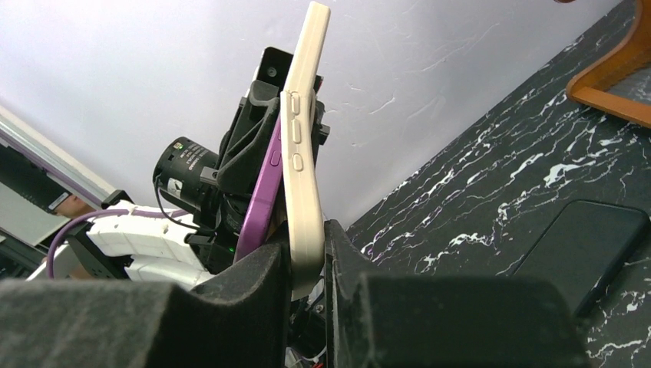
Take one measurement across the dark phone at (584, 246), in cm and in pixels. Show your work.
True span ~ 7.6 cm
Opposite edges: (552, 223), (618, 271)
Span in the image = sqrt((618 - 552)**2 + (271 - 223)**2) = 82 px
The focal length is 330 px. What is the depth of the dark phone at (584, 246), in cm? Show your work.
Depth = focal length * true span / span in the image = 330 * 7.6 / 82 = 30.6 cm
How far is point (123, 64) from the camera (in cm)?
61.4
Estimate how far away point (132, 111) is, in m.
0.647
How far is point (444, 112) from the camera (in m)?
0.677
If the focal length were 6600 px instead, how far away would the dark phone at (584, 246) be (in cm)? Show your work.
Depth = focal length * true span / span in the image = 6600 * 7.6 / 82 = 611.7 cm
